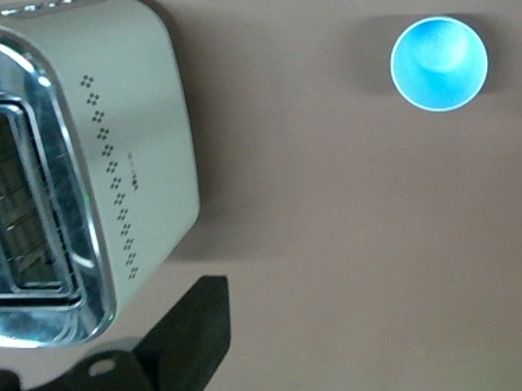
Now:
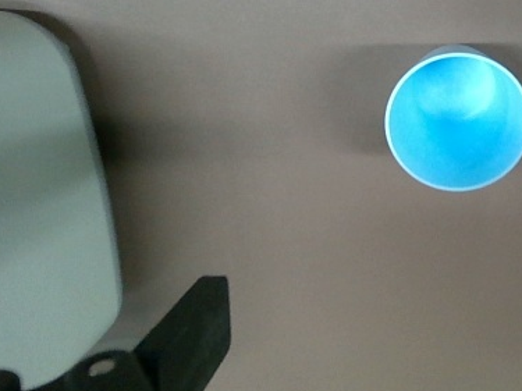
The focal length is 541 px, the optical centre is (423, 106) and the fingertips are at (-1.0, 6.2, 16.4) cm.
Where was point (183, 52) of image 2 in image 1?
[245, 23]
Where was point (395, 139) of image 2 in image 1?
[398, 76]
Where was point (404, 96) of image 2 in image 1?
[403, 47]
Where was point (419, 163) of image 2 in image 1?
[415, 92]
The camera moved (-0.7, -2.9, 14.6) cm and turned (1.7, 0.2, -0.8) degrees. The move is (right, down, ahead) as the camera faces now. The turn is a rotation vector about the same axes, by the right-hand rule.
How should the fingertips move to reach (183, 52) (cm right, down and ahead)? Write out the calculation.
Same point in image 1: (245, 23)
Lens distortion: small
Without the rotation = (245, 23) rotated by (-1.7, -0.2, 0.8) degrees = (245, 37)
Shift in x = 245 - 183 = 62 px
Pixels from centre = 245 - 423 = -178 px
Depth = (focal length × move right - pixels from centre × move ahead) / shift = (541 × (-0.7) - (-178) × 14.6) / 62 = (-378.7 - (-2598.8)) / 62 = 2220.1 / 62 = 35.8 cm
Right of the camera = (x - centre x) × depth / focal length = (183 - 423) × 35.8 / 541 = -15.9 cm
Down from the camera = (y - centre y) × depth / focal length = (52 - 106) × 35.8 / 541 = -3.6 cm
Offset = (right, down, depth) - fingertips = (-15.9, -3.6, 35.8) - (-1.0, 6.2, 16.4) = (-14.9, -9.8, 19.4) cm
Would closing now pinch that exact spot? no
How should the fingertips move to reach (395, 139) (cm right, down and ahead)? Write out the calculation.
Same point in image 1: (398, 76)
Lens distortion: small
Without the rotation = (398, 76) rotated by (-1.7, -0.2, 0.8) degrees = (396, 92)
Shift in y = 92 - 139 = -47 px
Pixels from centre = 92 - 106 = -14 px
Depth = (focal length × move down - pixels from centre × move ahead) / shift = (541 × (-2.9) - (-14) × 14.6) / (-47) = (-1568.9 - (-204.4)) / (-47) = -1364.5 / (-47) = 29.0 cm
Right of the camera = (x - centre x) × depth / focal length = (395 - 423) × 29.0 / 541 = -1.5 cm
Down from the camera = (y - centre y) × depth / focal length = (139 - 106) × 29.0 / 541 = 1.8 cm
Offset = (right, down, depth) - fingertips = (-1.5, 1.8, 29.0) - (-1.0, 6.2, 16.4) = (-0.5, -4.4, 12.6) cm
Would closing now pinch that exact spot? no
